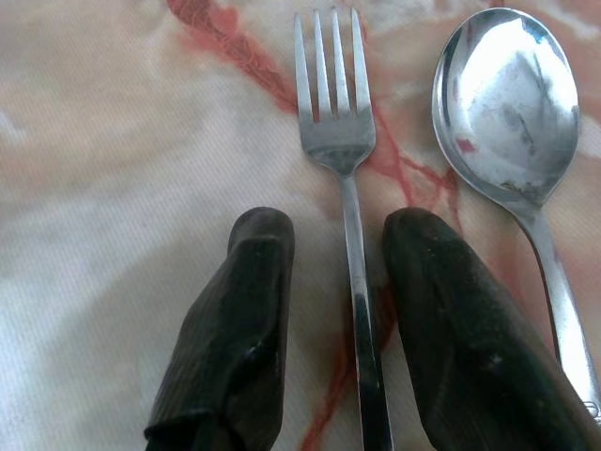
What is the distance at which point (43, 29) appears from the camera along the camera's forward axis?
5.96 inches

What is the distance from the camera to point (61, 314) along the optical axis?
0.342 feet

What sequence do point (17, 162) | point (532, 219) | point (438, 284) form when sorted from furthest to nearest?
1. point (17, 162)
2. point (532, 219)
3. point (438, 284)

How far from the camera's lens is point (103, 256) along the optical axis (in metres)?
0.110

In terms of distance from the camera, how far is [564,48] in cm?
11.8

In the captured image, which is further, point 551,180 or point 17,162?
point 17,162

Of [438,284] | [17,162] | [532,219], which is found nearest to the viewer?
[438,284]

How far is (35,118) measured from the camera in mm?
134

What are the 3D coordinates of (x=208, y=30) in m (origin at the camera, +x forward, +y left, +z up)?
(0.140, 0.033, 0.070)

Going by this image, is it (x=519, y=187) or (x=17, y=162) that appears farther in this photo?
(x=17, y=162)

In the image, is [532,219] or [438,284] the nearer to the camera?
[438,284]

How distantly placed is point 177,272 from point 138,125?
2.17 inches

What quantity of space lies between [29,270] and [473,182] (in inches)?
5.13

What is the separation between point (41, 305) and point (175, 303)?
0.127 feet

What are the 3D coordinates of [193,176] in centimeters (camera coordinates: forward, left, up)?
(11.7, 3.2, 1.3)

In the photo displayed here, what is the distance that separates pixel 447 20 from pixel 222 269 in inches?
4.52

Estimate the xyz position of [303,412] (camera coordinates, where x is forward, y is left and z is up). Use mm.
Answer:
(88, -2, -45)

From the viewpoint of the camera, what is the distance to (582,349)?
0.275ft

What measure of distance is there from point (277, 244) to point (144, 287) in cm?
4.4

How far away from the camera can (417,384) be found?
0.080 metres

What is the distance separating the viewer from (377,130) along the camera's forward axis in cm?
11.7

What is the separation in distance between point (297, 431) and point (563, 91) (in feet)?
0.382

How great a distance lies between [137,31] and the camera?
0.475 ft
